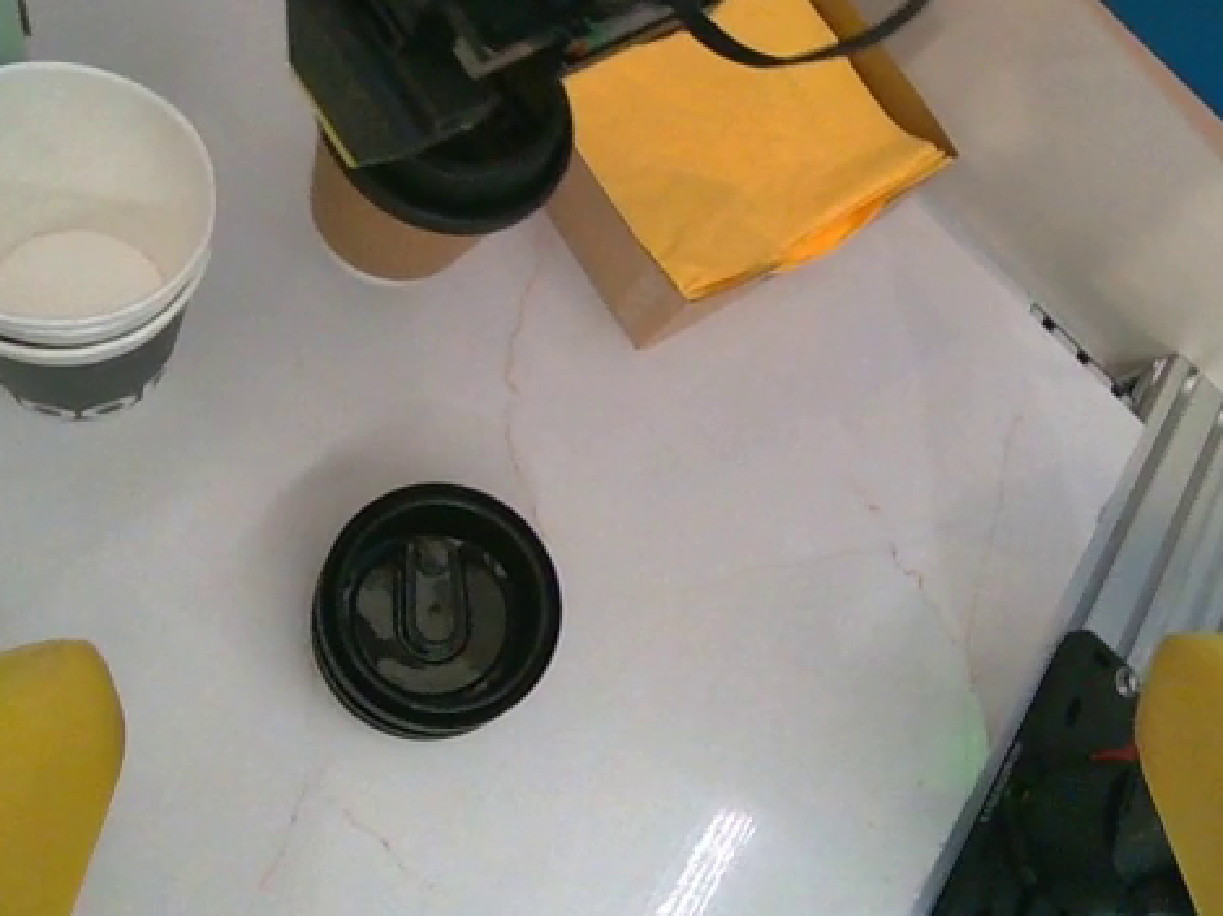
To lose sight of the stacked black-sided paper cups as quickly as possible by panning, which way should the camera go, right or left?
right
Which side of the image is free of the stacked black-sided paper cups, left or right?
right
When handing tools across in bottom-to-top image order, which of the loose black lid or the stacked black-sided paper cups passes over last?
the stacked black-sided paper cups
